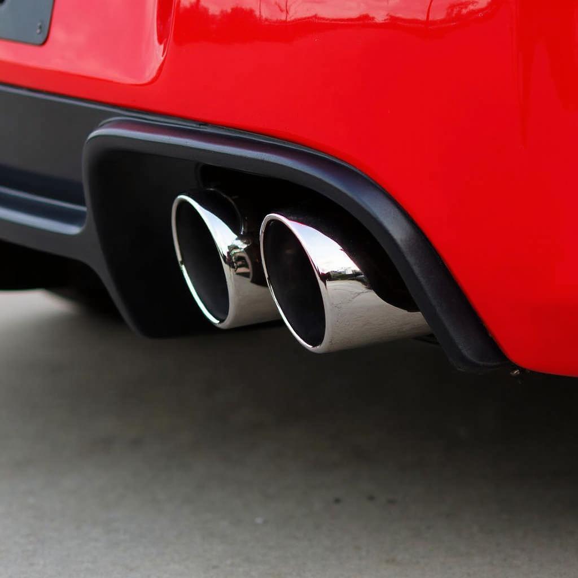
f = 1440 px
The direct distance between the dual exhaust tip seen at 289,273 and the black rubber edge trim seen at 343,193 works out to 9 cm.
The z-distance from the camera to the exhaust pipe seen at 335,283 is 87 cm.
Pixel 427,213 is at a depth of 85 cm.
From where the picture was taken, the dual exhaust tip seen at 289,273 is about 93 cm away.
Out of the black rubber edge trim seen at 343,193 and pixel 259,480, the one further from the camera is pixel 259,480.
